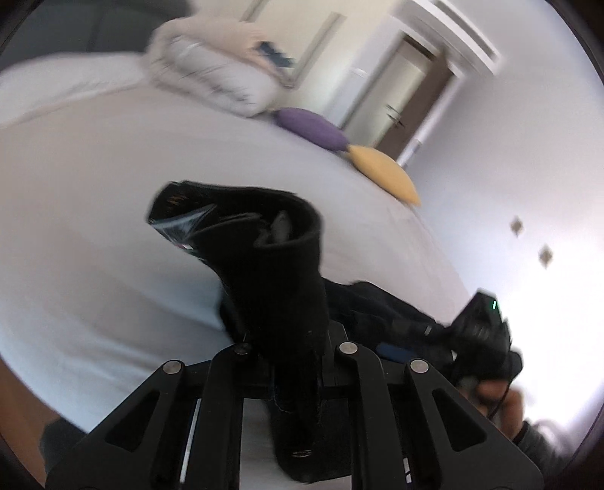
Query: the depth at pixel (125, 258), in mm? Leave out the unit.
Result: 231
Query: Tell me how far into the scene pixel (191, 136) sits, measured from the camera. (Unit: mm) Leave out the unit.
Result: 557
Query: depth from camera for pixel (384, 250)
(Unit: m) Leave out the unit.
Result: 0.58
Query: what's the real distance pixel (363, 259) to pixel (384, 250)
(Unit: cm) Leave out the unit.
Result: 12
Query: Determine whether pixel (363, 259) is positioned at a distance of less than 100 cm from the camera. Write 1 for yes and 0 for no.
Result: 1
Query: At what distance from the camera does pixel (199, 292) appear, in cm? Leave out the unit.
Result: 26
